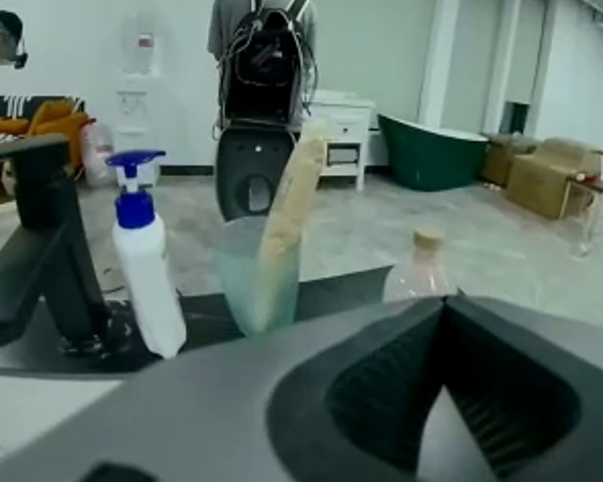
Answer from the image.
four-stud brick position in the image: Not in frame.
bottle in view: 1.
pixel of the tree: Not in frame.
